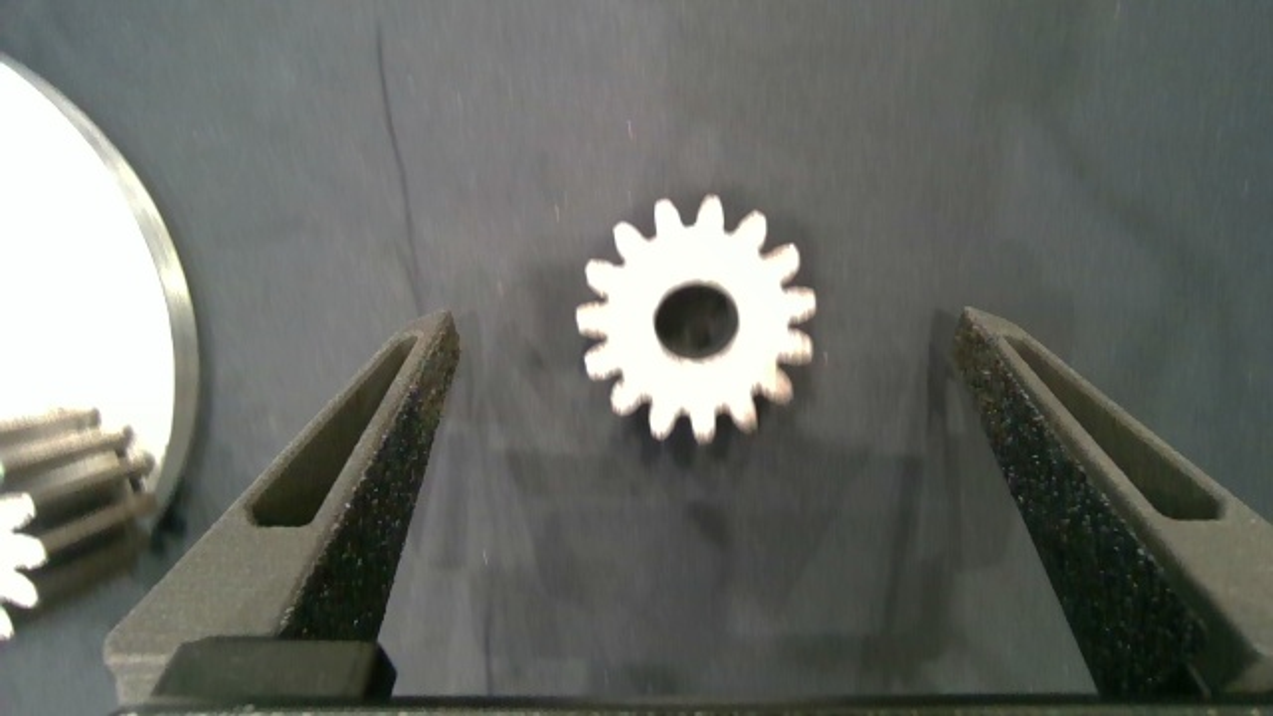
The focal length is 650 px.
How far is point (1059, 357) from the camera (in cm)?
13.4
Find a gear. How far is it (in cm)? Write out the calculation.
Location: (697, 279)
Opposite edges: (687, 415), (705, 199)
Size in pixels = sqrt((705 - 687)^2 + (415 - 199)^2) = 217 px
Real size: about 4.0 cm
Depth = focal length * real size / size in pixels = 650 * 4.0 / 217 = 12.0 cm
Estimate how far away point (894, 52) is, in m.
0.13
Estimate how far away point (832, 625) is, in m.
0.14
